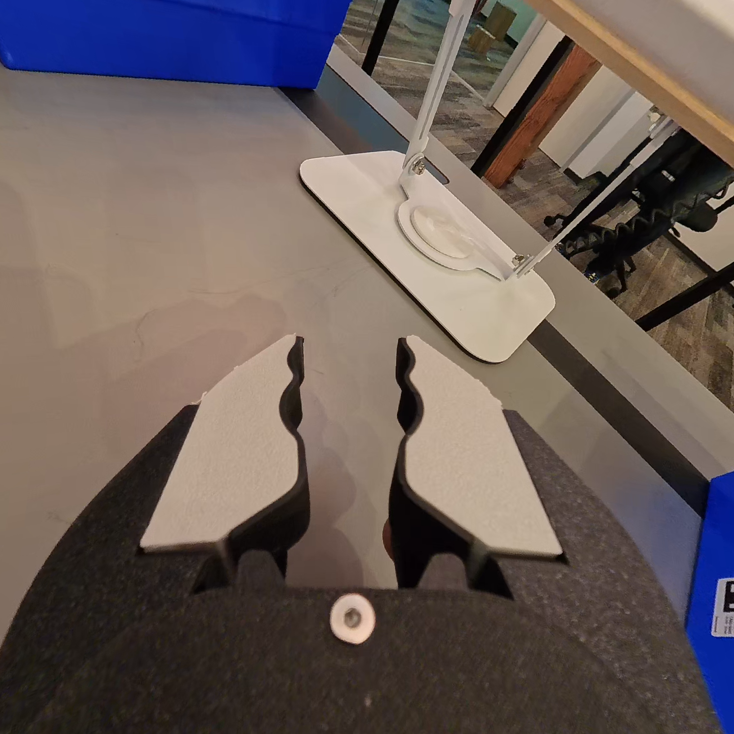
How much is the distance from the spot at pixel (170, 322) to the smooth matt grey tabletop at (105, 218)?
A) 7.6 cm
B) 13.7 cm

A)

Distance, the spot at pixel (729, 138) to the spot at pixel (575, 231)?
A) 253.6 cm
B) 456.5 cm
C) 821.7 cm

A)

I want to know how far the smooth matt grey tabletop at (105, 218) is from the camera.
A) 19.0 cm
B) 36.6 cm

A)

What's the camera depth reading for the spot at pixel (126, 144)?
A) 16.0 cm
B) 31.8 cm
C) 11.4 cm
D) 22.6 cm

D)

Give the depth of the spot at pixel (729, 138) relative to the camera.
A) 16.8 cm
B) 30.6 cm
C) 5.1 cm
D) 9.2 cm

A)

